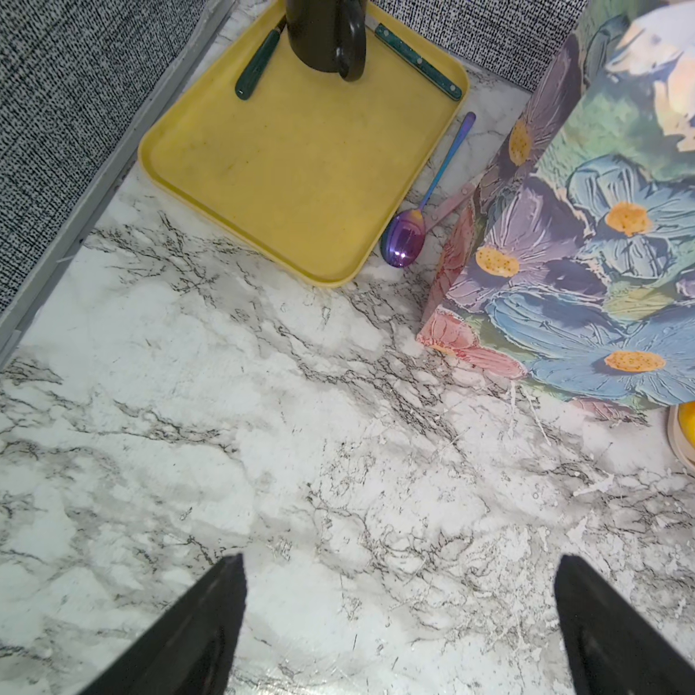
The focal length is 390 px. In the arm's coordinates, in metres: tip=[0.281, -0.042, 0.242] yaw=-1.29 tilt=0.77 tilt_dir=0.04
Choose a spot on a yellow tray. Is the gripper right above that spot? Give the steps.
Yellow tray: pixel (295, 163)
Spot straight below the gripper: (331, 501)
Gap right in the picture ≈ -0.046 m
Gap up in the picture ≈ 0.293 m
Picture right, in the arm's axes = (cos(yaw), sin(yaw)) = (cos(-1.29), sin(-1.29)) = (0.277, -0.961)
Picture up, in the arm's axes = (-sin(yaw), cos(yaw)) = (0.961, 0.277)
Move = gap right * picture right + gap up * picture up = -0.046 * (0.277, -0.961) + 0.293 * (0.961, 0.277) = (0.269, 0.125) m
Target = tip + move = (0.281, -0.042) + (0.269, 0.125) = (0.550, 0.083) m
Length of the move = sqrt(0.269^2 + 0.125^2) = 0.297 m
Lined up (within 0.02 m)? 0.297 >= 0.02, so no
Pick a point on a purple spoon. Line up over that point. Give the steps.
Purple spoon: pixel (403, 238)
Spot straight below the gripper: (331, 501)
Gap right in the picture ≈ 0.060 m
Gap up in the picture ≈ 0.221 m
Picture right, in the arm's axes = (cos(yaw), sin(yaw)) = (cos(-1.29), sin(-1.29)) = (0.277, -0.961)
Picture up, in the arm's axes = (-sin(yaw), cos(yaw)) = (0.961, 0.277)
Move = gap right * picture right + gap up * picture up = 0.060 * (0.277, -0.961) + 0.221 * (0.961, 0.277) = (0.229, 0.004) m
Target = tip + move = (0.281, -0.042) + (0.229, 0.004) = (0.510, -0.038) m
Length of the move = sqrt(0.229^2 + 0.004^2) = 0.229 m
Lined up before the move (within 0.02 m)? 0.229 >= 0.02, so no
